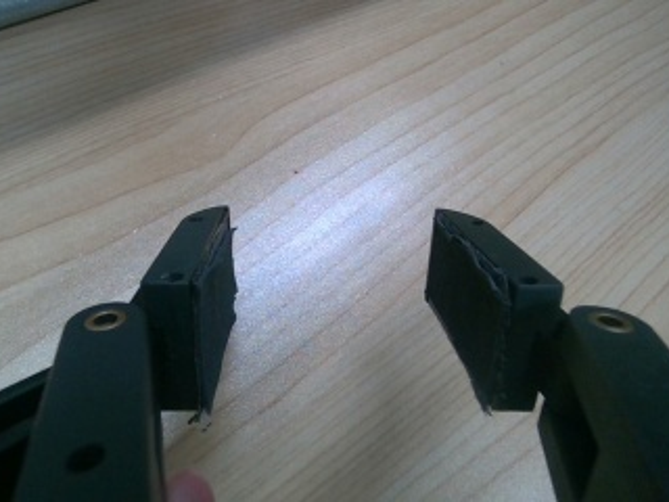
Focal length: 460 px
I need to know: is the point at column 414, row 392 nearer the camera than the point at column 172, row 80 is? yep
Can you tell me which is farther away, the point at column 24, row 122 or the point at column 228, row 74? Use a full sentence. Comparing the point at column 24, row 122 with the point at column 228, row 74, the object at greater depth is the point at column 228, row 74.
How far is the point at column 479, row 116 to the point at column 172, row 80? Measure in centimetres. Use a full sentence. A string stretched from the point at column 479, row 116 to the point at column 172, row 80 would measure 10.9 cm.
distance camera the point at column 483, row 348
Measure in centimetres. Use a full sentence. The estimated depth of the point at column 483, row 348 from the camera is 8.4 cm.
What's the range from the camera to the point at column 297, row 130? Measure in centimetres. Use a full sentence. From the viewpoint of this photo, the point at column 297, row 130 is 14.7 cm away.
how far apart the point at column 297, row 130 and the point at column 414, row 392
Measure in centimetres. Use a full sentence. The real-world distance between the point at column 297, row 130 and the point at column 414, row 392 is approximately 8.7 cm.
